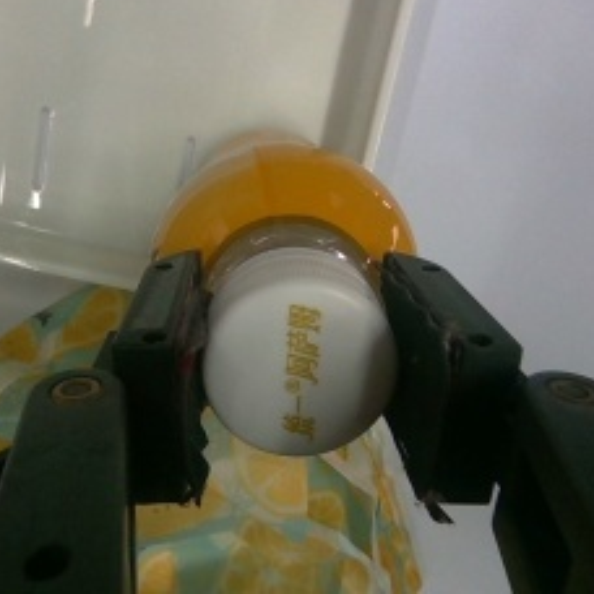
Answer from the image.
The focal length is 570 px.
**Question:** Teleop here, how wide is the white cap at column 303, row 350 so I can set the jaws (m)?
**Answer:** That'd be about 0.029 m.

